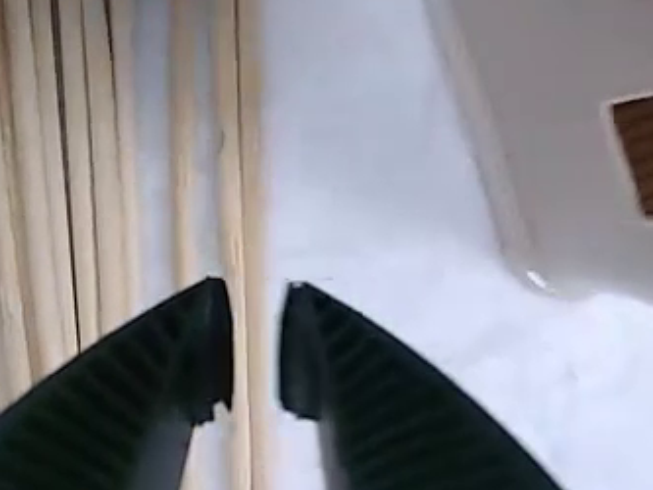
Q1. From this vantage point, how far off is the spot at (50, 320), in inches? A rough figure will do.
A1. I'd estimate 8 inches.

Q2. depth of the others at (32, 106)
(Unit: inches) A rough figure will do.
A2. 8 inches, roughly.

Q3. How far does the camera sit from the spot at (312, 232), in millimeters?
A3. Roughly 210 millimeters.

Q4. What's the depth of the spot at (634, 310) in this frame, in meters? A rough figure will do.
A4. 0.23 meters, roughly.

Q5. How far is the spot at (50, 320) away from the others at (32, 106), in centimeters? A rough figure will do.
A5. About 5 centimeters apart.

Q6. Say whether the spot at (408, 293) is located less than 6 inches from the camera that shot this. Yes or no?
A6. No

